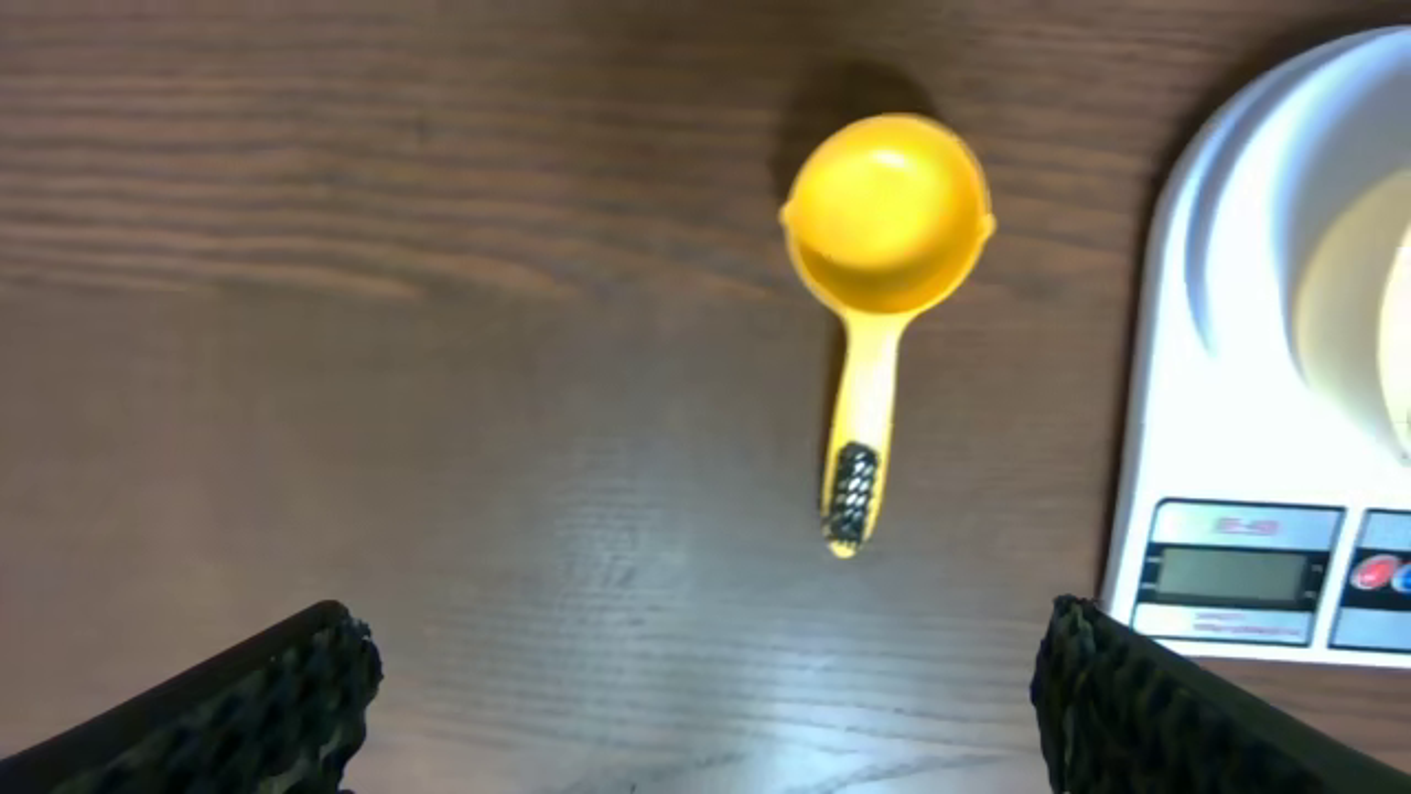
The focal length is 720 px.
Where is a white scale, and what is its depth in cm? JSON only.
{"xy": [1262, 530], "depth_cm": 25.2}
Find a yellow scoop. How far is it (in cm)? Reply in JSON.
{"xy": [889, 221], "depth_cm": 25.6}
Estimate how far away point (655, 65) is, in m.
0.26
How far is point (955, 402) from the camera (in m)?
0.27
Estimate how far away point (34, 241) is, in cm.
27.0
